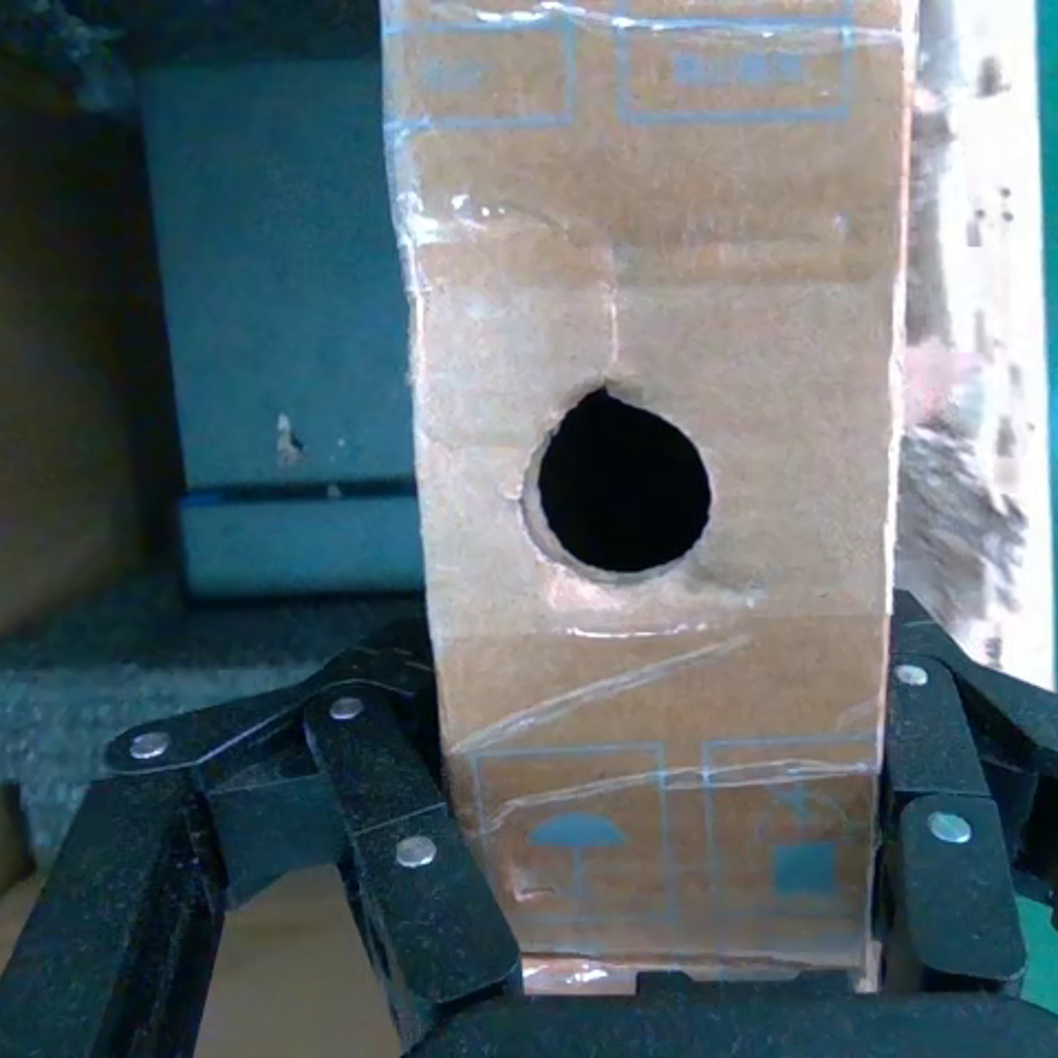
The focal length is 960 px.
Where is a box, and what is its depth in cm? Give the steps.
Position in the image: (653, 148)
Opposite edges: (419, 486), (893, 486)
Size in the image = 893 - 419 = 474 px
Real size ≈ 4.7 cm
Depth = focal length * real size / size in the image = 960 * 4.7 / 474 = 9.5 cm
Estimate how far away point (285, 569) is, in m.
0.371
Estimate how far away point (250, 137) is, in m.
0.354
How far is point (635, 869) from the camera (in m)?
0.108
